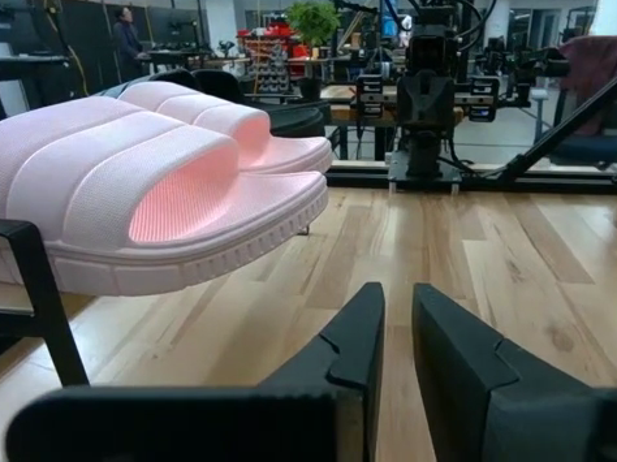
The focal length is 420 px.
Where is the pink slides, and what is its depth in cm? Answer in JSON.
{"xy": [142, 176], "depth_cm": 16.2}
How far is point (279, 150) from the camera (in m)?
0.289
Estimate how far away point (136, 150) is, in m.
0.176
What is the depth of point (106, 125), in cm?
18.8
